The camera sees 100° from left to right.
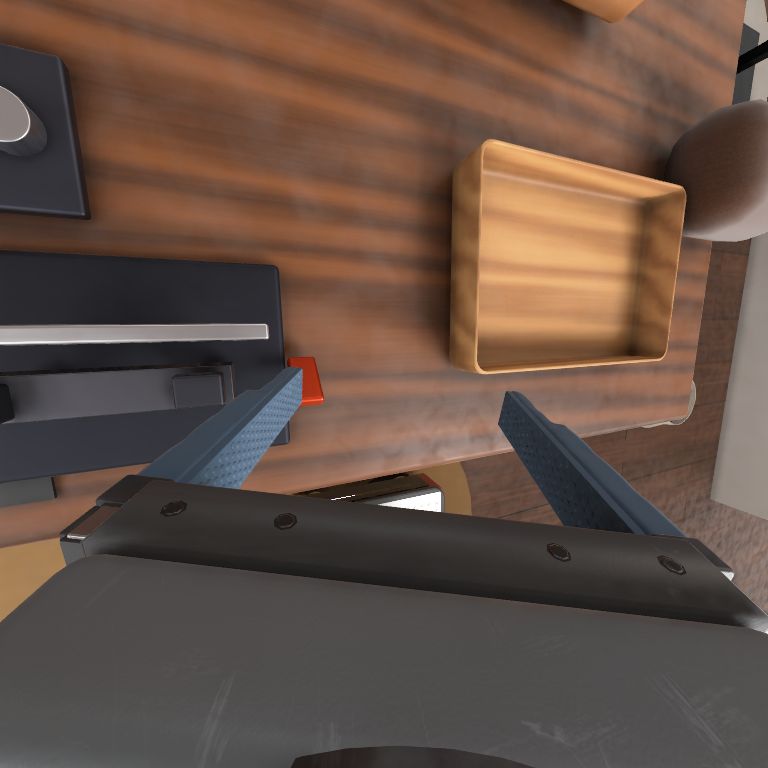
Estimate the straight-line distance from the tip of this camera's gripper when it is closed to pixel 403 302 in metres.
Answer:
0.164

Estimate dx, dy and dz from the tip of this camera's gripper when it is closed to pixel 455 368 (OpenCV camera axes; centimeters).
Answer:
(7.1, -2.6, 16.2)

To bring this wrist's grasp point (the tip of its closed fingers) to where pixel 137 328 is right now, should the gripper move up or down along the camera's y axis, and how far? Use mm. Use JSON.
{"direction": "up", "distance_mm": 38}

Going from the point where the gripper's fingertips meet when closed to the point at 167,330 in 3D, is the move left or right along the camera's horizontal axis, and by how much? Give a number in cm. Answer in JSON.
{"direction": "left", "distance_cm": 13.2}

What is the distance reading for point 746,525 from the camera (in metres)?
2.503

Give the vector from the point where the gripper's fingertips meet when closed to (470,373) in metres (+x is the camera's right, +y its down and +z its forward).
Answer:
(0.092, -0.021, 0.178)

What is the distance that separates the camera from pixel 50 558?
0.896m

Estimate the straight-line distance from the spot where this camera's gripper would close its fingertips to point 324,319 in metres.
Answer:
0.145

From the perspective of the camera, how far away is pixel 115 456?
0.256m

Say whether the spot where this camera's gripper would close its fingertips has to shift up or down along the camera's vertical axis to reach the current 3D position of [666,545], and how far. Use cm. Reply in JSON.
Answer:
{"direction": "down", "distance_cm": 2.9}

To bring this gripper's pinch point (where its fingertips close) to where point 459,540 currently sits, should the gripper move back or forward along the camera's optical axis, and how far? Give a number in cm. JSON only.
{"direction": "back", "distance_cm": 13.9}

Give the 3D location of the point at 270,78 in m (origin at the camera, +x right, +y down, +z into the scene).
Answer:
(-0.095, -0.255, 0.268)

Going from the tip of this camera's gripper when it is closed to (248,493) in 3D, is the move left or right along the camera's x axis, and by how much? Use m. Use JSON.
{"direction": "left", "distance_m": 0.043}

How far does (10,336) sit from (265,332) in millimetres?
116

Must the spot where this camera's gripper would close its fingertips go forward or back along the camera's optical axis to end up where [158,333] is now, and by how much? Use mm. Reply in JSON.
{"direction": "back", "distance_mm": 30}

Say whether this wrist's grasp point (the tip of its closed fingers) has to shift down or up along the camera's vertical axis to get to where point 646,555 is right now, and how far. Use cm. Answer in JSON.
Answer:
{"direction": "down", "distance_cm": 2.9}

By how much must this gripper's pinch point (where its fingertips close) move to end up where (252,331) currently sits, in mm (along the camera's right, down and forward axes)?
(-91, -40, -13)

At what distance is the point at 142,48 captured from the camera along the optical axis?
236 millimetres
